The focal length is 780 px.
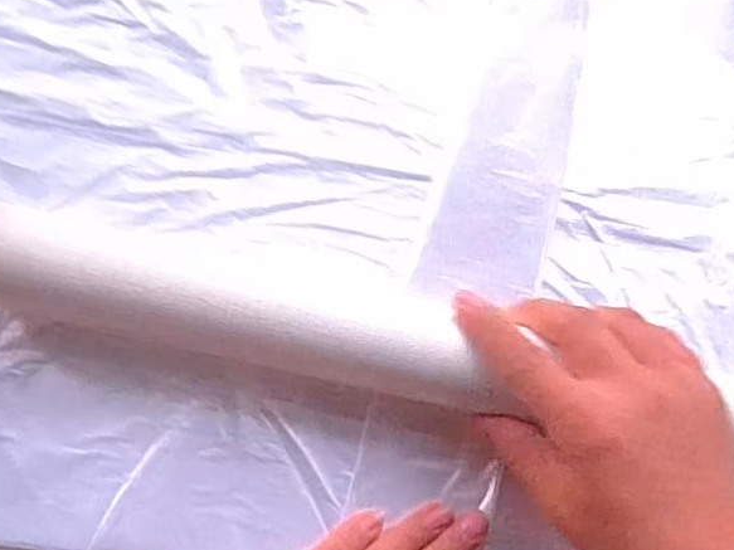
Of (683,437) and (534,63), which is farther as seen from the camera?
(534,63)

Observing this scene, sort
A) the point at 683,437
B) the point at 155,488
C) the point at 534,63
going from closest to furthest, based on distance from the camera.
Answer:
the point at 683,437 → the point at 155,488 → the point at 534,63

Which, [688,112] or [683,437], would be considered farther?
[688,112]

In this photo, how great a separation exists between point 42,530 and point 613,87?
31.6cm

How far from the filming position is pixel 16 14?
1.172 ft

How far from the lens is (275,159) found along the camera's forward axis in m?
0.36

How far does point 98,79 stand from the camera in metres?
0.35

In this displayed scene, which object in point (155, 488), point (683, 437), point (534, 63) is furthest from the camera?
point (534, 63)

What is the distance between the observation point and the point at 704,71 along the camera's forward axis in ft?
1.26

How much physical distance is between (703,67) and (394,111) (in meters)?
0.15

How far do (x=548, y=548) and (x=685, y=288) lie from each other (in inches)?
5.39

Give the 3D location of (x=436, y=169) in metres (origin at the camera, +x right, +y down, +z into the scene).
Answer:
(0.031, -0.044, 0.355)

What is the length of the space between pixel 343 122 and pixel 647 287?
157 mm

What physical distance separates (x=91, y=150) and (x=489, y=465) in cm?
21.5

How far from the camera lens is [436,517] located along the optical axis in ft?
1.03

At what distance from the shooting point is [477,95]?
0.36m

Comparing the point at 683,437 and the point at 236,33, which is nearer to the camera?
the point at 683,437

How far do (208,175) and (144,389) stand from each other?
0.10 m

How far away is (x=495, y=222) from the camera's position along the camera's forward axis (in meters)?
0.35

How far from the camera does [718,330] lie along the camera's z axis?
35.3cm

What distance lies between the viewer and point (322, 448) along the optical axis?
0.32m

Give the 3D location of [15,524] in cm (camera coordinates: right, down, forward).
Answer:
(-14.0, 10.1, 30.5)

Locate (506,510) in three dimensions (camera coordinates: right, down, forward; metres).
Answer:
(0.061, 0.103, 0.322)
